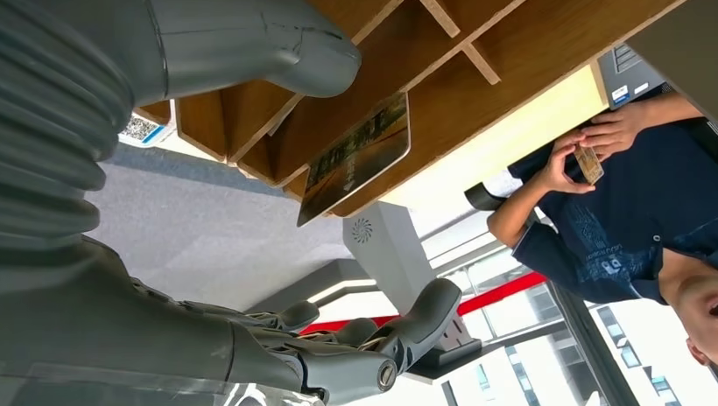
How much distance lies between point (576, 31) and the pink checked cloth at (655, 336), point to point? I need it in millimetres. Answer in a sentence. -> This image doesn't seem to have a pink checked cloth in it.
Is there a picture-printed card in view? -> Yep
